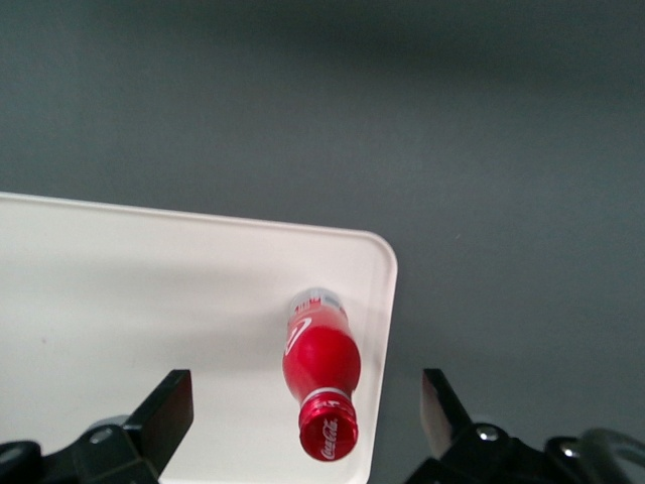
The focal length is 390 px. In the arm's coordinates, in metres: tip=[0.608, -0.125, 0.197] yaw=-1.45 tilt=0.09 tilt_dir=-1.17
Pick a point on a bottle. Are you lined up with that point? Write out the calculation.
Bottle: at (323, 368)
Going straight down, the gripper lands at: (299, 280)
Offset right in the image ≈ 0.010 m
Offset up in the image ≈ -0.016 m
Image right, in the arm's axes = (cos(yaw), sin(yaw)) = (cos(-1.45), sin(-1.45)) = (0.121, -0.993)
Image up, in the arm's axes = (-sin(yaw), cos(yaw)) = (0.993, 0.121)
Move = offset right × image right + offset up × image up = 0.010 × (0.121, -0.993) + (-0.016) × (0.993, 0.121) = (-0.015, -0.012) m
Target = tip + move = (0.608, -0.125) + (-0.015, -0.012) = (0.593, -0.137) m
Distance to move = √((-0.015)² + (-0.012)²) = 0.019 m
Lined up (within 0.02 m)? 0.019 < 0.02, so yes
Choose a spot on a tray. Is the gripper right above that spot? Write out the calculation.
Tray: at (151, 303)
Going straight down, the gripper lands at: (299, 280)
Offset right in the image ≈ -0.130 m
Offset up in the image ≈ -0.015 m
Image right, in the arm's axes = (cos(yaw), sin(yaw)) = (cos(-1.45), sin(-1.45)) = (0.121, -0.993)
Image up, in the arm's axes = (-sin(yaw), cos(yaw)) = (0.993, 0.121)
Move = offset right × image right + offset up × image up = -0.130 × (0.121, -0.993) + (-0.015) × (0.993, 0.121) = (-0.031, 0.127) m
Target = tip + move = (0.608, -0.125) + (-0.031, 0.127) = (0.577, 0.002) m
Distance to move = √((-0.031)² + 0.127²) = 0.131 m
Lined up (within 0.02 m)? 0.131 ≥ 0.02, so no
